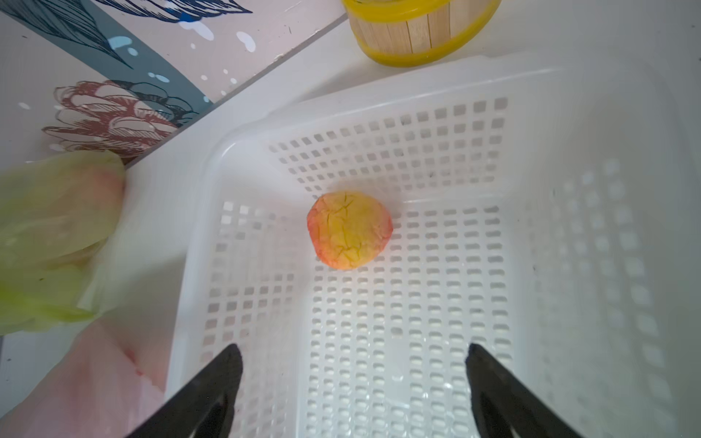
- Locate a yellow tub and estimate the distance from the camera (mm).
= <417, 34>, 221 millimetres
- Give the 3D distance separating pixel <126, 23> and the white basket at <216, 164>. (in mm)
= 280
